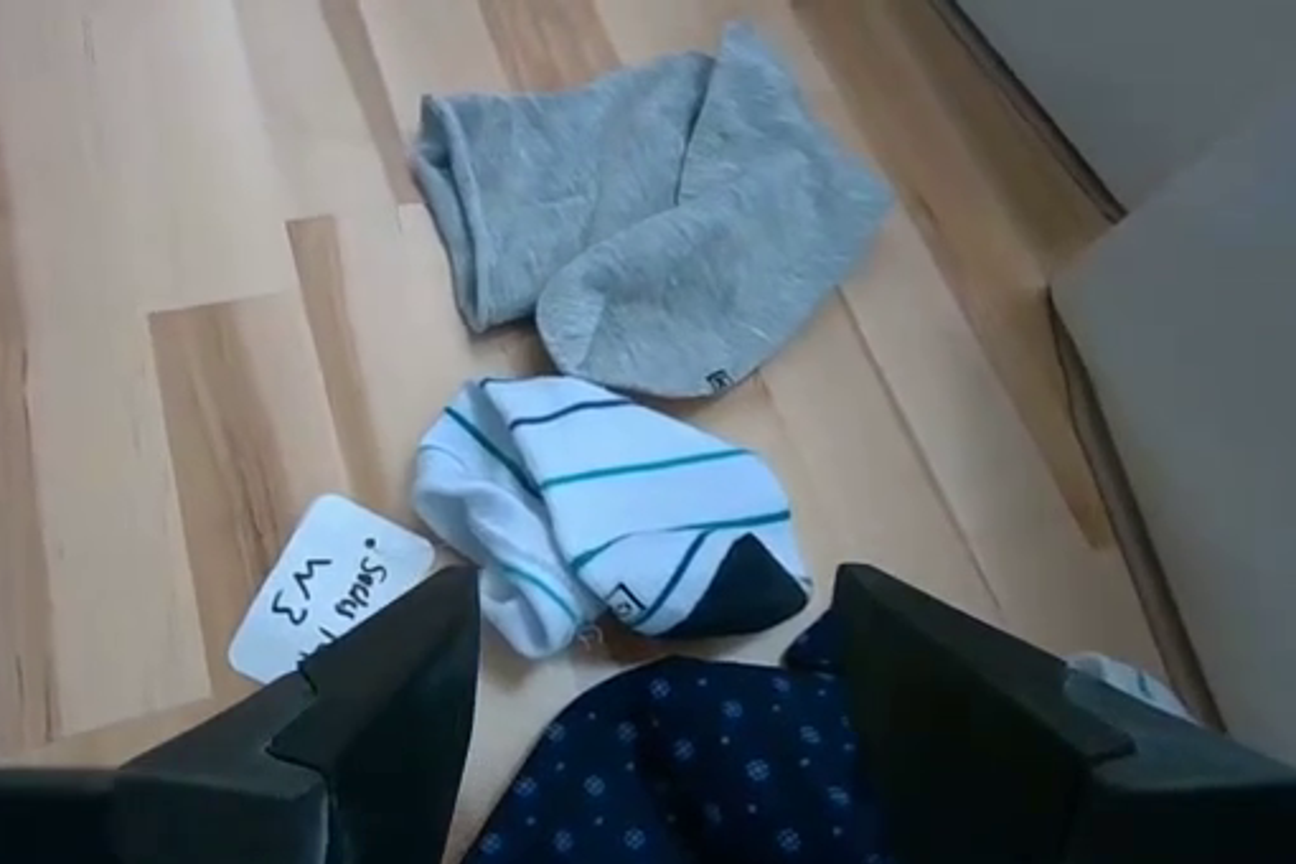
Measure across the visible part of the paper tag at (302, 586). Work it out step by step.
Physical size ≈ 4.7 cm
Opposite edges: (234, 633), (393, 524)
Apparent size = √((393 - 234)² + (633 - 524)²) = 193 px
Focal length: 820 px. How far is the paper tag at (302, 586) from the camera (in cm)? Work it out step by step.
Depth = focal length · physical size / apparent size = 820 · 4.7 / 193 = 20.0 cm
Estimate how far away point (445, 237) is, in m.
0.259
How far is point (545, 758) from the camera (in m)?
0.196
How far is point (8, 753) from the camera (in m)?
0.183
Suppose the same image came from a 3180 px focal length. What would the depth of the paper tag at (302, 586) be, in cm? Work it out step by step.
Depth = focal length · physical size / apparent size = 3180 · 4.7 / 193 = 77.4 cm
